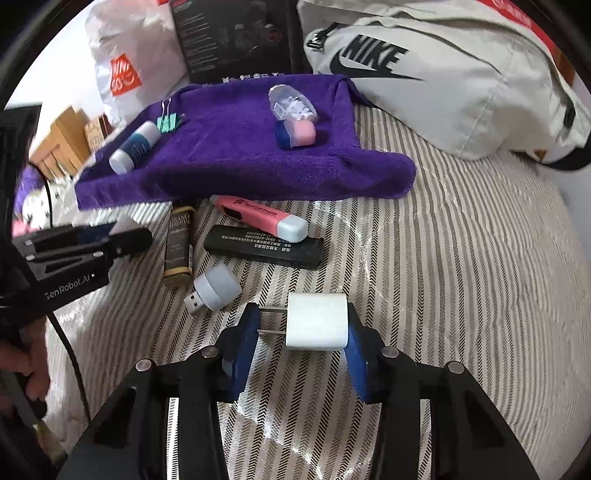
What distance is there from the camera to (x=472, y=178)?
0.175 metres

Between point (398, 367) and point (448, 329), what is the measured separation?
0.074 metres

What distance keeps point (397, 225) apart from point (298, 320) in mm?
100

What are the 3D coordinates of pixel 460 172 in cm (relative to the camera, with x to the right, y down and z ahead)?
(16.2, -8.0, 18.0)

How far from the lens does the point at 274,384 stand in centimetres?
10.5

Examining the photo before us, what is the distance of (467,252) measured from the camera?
13.6 centimetres

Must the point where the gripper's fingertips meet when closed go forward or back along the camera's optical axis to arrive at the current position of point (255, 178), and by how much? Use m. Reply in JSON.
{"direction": "forward", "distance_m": 0.019}

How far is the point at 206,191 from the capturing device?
0.548 feet

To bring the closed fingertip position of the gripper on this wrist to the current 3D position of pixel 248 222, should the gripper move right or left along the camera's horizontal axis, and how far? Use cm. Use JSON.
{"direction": "left", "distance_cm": 3.6}

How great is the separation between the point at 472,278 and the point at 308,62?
411 mm

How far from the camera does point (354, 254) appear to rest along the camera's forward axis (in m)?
0.143

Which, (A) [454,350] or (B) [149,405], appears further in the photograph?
(A) [454,350]

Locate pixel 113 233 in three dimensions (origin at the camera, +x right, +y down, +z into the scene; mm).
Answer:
(-138, -13, 126)

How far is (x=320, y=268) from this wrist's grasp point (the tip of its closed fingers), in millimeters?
30

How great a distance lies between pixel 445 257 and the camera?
0.136 meters

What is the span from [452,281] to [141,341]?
21.4 centimetres

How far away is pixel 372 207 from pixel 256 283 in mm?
97

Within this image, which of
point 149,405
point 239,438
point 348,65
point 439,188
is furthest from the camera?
point 348,65

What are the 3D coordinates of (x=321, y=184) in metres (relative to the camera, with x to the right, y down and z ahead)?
(0.014, -0.043, 0.144)

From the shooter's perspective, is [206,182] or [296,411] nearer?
[296,411]

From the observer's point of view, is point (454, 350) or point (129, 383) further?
point (454, 350)

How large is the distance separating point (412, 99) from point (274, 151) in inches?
6.22

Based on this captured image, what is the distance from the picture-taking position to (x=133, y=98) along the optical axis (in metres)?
0.274

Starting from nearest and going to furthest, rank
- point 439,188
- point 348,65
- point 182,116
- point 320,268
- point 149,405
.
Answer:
point 149,405 → point 320,268 → point 439,188 → point 348,65 → point 182,116

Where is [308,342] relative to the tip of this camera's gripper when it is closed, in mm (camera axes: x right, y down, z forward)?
(2, 4, -34)

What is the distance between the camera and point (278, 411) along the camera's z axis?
97 millimetres

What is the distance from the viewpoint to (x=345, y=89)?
20.7 centimetres
